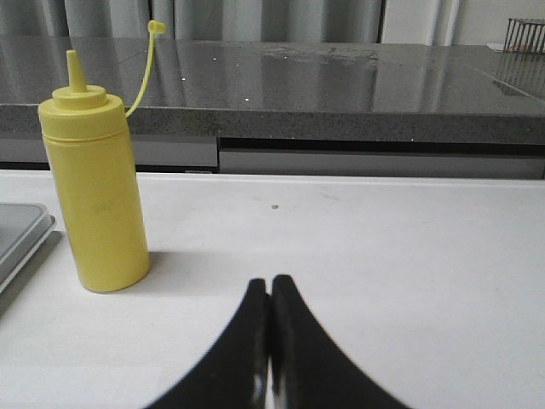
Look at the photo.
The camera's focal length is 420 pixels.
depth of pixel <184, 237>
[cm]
45.5 centimeters from the camera.
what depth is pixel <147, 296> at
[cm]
Around 37.0 centimeters.
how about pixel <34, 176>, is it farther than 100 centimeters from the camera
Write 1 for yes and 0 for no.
0
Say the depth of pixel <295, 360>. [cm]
7.4 centimeters from the camera.
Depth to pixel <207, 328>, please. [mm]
Close to 339 millimeters.
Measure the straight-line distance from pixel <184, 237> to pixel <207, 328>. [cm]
Around 13.8 centimeters, point to point.
